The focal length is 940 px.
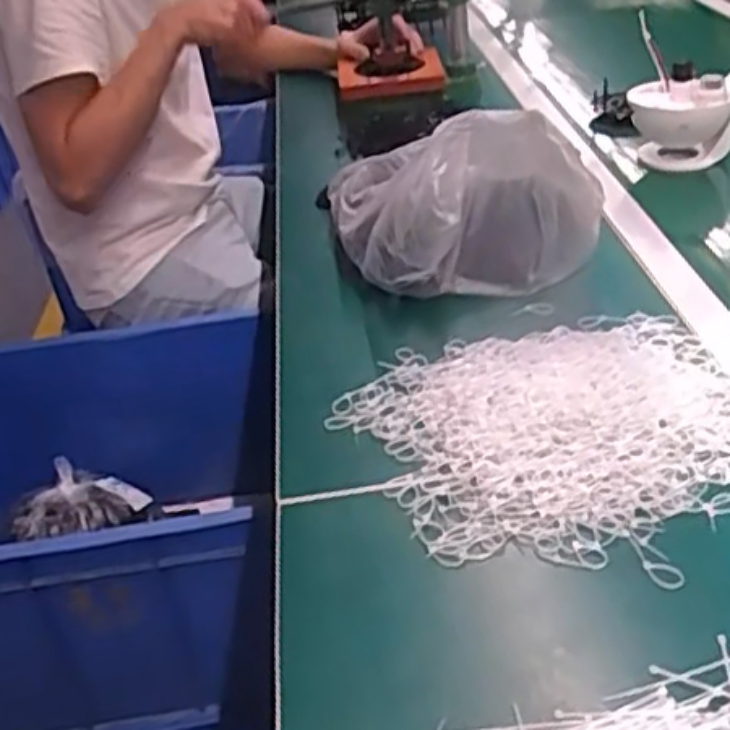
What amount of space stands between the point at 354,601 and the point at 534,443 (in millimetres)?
174

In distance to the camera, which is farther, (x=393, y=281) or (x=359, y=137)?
(x=359, y=137)

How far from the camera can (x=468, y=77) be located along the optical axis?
1.400 metres

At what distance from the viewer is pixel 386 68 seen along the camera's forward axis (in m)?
1.392

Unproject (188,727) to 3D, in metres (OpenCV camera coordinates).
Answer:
(-0.197, 0.406, 1.068)

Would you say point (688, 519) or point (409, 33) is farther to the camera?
point (409, 33)

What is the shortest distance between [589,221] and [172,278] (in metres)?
0.733

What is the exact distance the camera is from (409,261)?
82.2 centimetres

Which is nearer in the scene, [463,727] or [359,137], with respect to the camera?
[463,727]

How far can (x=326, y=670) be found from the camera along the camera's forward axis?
523 mm

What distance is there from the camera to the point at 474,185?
33.00 inches

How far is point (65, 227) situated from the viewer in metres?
1.367

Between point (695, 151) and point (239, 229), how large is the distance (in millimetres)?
724

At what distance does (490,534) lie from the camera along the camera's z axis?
599 millimetres

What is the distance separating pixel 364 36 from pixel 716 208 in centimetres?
65.9

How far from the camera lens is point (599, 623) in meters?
0.532

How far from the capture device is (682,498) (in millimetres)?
601

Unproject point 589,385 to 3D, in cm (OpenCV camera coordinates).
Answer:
(16.6, 1.5, 68.9)

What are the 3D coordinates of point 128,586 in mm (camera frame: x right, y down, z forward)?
(-237, 222, 957)

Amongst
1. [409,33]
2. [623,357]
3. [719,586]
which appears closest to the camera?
[719,586]

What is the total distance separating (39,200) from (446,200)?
0.767 m

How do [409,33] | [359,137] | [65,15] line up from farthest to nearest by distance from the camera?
[409,33]
[359,137]
[65,15]

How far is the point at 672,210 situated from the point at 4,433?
0.906 m
